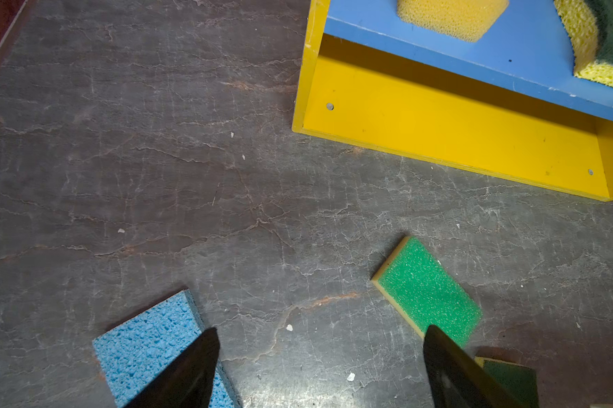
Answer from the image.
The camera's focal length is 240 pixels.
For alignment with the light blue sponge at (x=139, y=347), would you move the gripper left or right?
To reach the light blue sponge at (x=139, y=347), the hand has to go left.

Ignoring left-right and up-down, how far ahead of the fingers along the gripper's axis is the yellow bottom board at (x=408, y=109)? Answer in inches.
Along where the gripper points, the separation between its tips and the yellow bottom board at (x=408, y=109) is 11.1 inches.

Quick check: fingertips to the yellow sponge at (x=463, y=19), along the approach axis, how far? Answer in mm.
The fingertips would draw level with the yellow sponge at (x=463, y=19) after a forward move of 142 millimetres.

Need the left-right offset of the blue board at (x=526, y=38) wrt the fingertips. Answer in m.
The side-to-side move that centers the gripper on the blue board at (x=526, y=38) is 0.172 metres right.

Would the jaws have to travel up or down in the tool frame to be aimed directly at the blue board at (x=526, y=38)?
To aim directly at the blue board at (x=526, y=38), the end effector must shift, in its own frame, up.

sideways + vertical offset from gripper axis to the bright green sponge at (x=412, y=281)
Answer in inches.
Aligning the claw with the bright green sponge at (x=412, y=281) in the end effector's frame takes 4.0 inches right and 3.9 inches down.

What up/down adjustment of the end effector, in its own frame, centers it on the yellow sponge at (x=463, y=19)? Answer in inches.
In the gripper frame, the vertical correction needed to align with the yellow sponge at (x=463, y=19) is 4.9 inches up.

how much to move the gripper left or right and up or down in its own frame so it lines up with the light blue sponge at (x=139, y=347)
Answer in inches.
Aligning the claw with the light blue sponge at (x=139, y=347) in gripper coordinates takes 6.1 inches left and 4.1 inches down.

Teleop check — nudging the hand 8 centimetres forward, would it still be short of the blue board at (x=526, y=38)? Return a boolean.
true

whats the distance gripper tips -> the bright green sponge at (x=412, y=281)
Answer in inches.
The gap between the jaw tips and the bright green sponge at (x=412, y=281) is about 7.7 inches.

